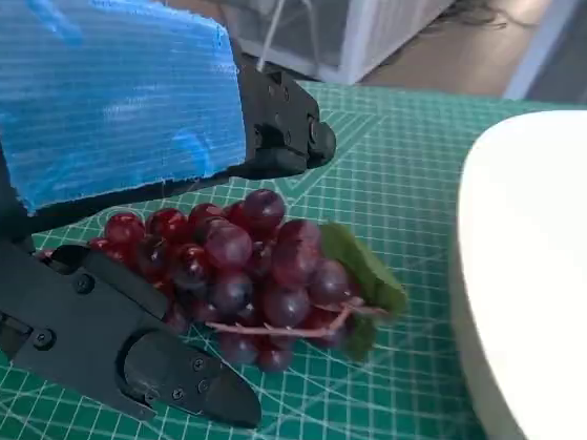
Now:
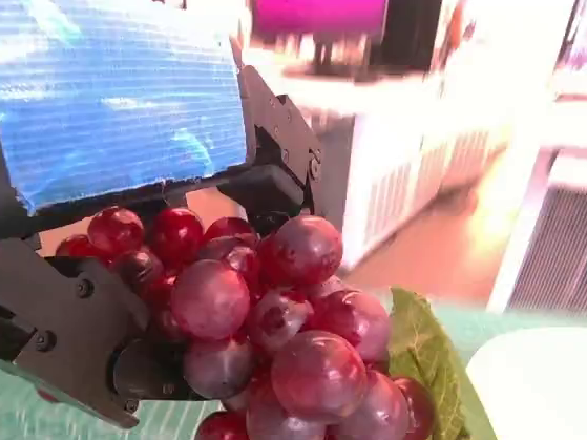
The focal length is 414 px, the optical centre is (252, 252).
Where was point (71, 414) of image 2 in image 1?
hidden
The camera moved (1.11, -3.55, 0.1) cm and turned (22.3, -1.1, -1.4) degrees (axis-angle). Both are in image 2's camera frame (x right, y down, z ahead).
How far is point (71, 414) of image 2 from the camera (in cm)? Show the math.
Match in image 1: hidden, so can't triangulate
Depth by eye: about 24.8 cm
